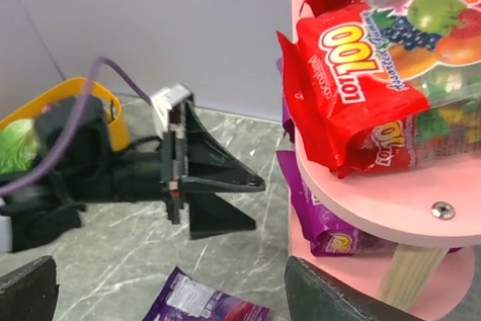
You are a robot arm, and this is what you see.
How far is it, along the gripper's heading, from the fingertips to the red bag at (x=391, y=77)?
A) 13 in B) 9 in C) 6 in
C) 6 in
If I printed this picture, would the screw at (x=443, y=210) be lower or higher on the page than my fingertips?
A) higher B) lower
A) higher
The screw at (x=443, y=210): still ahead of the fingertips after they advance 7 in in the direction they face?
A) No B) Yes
A) No
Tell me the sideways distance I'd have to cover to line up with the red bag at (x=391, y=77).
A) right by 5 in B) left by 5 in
A) right by 5 in
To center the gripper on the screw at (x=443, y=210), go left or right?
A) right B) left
A) right
